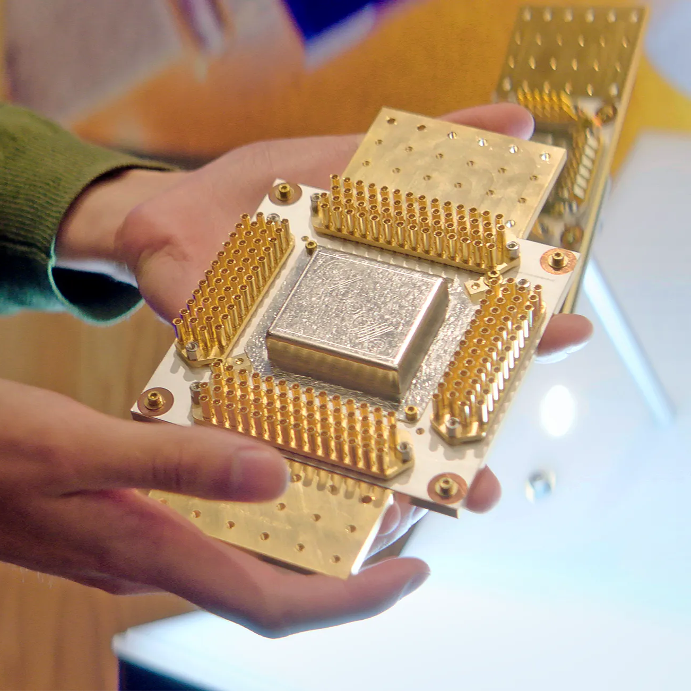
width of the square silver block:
4.6 centimeters
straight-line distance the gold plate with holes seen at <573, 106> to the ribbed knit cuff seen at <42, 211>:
22.1 centimeters
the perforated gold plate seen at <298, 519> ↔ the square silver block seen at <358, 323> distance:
6.8 centimeters
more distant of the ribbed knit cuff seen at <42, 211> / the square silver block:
the ribbed knit cuff
